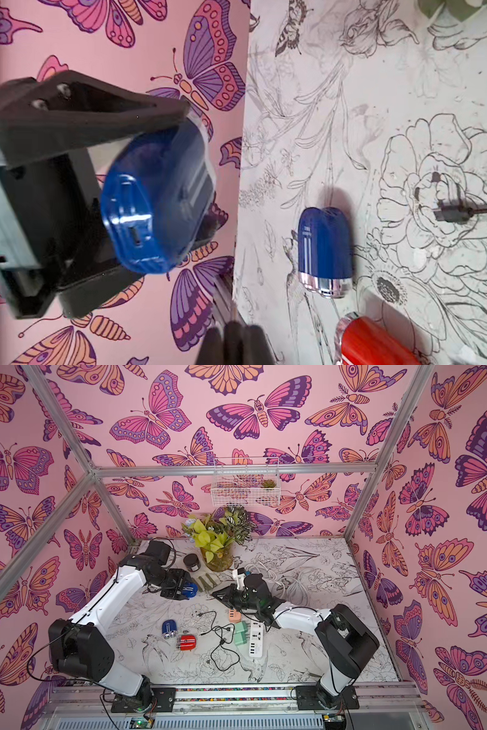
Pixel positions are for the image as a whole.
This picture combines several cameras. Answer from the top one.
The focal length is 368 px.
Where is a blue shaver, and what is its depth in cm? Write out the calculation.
Position in the image: (157, 198)
Edges: (138, 135), (184, 256)
Span in the image = √((184 - 138)² + (256 - 135)²) = 129 px
True span ≈ 5.3 cm
Depth = focal length · true span / span in the image = 368 · 5.3 / 129 = 15.1 cm
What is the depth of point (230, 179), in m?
0.684
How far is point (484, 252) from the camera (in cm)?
20.9
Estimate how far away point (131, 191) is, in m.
0.142
